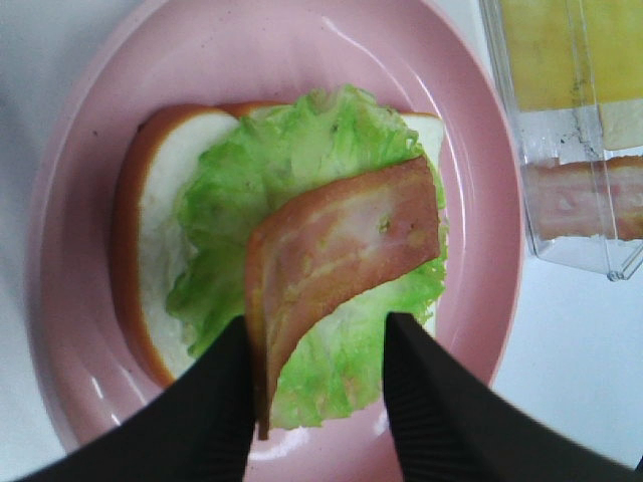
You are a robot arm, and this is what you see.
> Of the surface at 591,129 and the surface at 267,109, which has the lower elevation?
the surface at 267,109
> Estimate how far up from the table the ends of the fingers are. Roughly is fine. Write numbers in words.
sixty-nine millimetres
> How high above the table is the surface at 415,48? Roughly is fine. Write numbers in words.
twenty-two millimetres
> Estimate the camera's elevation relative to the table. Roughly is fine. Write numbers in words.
one hundred sixty-two millimetres
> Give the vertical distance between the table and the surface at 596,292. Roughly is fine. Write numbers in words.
zero millimetres
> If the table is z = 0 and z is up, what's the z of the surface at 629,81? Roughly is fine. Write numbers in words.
sixty-eight millimetres
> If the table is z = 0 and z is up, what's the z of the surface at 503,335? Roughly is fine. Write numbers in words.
thirty-four millimetres
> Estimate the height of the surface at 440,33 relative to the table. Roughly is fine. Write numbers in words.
thirty-one millimetres
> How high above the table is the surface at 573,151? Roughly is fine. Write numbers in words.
thirty-seven millimetres
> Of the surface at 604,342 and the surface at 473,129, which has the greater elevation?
the surface at 473,129
